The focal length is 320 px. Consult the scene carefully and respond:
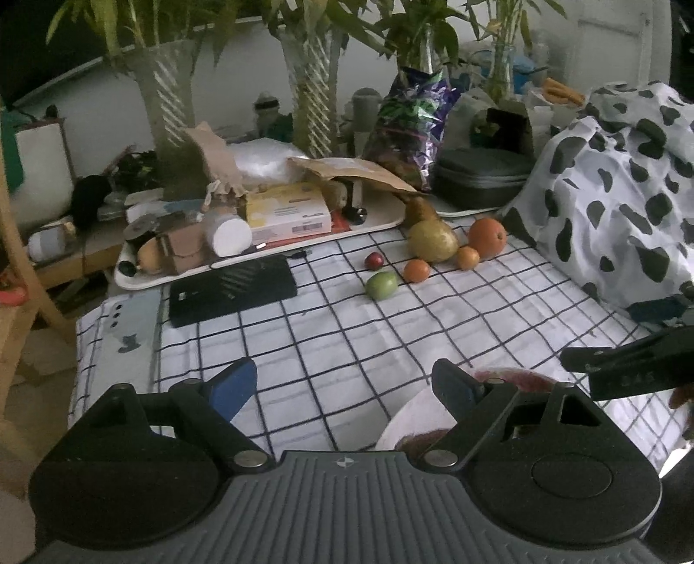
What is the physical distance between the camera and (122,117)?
0.68 m

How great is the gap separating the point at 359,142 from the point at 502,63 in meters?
0.43

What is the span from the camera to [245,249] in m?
0.38

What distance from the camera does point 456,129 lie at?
0.60 meters

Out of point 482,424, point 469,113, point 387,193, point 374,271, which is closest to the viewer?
point 482,424

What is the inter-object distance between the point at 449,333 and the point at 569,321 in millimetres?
156

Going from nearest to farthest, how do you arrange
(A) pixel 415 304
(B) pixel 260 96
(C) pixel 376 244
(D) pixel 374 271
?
(A) pixel 415 304 < (D) pixel 374 271 < (C) pixel 376 244 < (B) pixel 260 96

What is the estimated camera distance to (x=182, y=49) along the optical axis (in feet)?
1.09

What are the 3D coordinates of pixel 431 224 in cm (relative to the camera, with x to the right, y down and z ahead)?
(10.3, -7.5, 36.4)

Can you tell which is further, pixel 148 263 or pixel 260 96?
pixel 260 96

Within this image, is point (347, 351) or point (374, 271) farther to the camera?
point (374, 271)

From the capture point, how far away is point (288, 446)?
0.22 m

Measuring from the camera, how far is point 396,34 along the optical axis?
0.47 metres

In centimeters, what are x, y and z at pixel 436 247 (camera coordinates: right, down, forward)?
(10.6, -4.6, 35.7)

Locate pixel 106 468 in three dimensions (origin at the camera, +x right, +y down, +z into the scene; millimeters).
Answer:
(-50, 38, 46)

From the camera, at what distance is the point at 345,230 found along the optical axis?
1.413 ft

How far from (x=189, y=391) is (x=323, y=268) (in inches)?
11.65

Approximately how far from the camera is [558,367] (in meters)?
0.26

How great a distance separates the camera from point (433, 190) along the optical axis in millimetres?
488

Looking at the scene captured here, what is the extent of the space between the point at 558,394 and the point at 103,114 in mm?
1096

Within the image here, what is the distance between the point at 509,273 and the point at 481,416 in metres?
0.34

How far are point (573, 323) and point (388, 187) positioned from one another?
1.040ft

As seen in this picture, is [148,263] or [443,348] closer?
[443,348]
